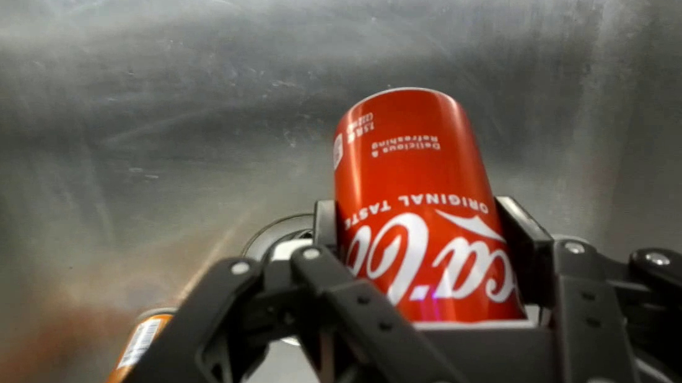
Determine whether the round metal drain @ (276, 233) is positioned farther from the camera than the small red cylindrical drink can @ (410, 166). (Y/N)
Y.

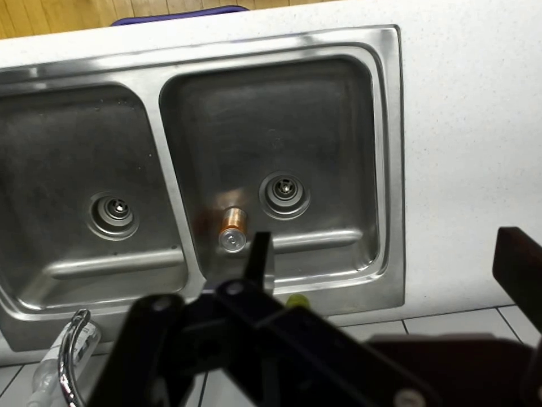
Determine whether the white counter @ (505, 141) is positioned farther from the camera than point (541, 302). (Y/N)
Y.

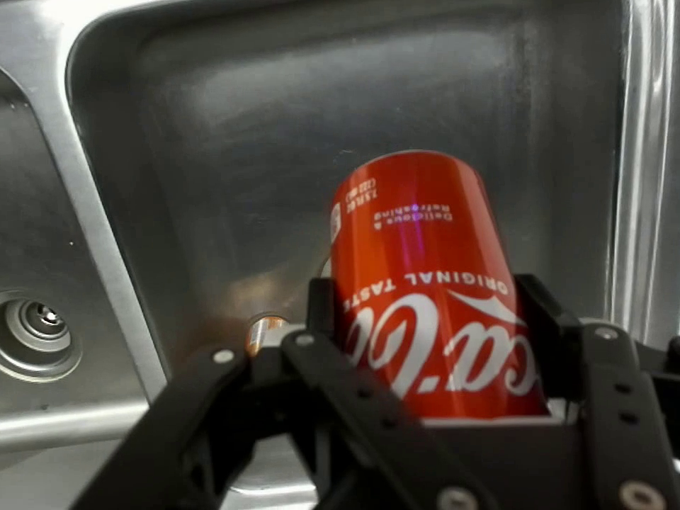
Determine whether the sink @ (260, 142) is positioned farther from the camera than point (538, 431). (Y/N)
Y.

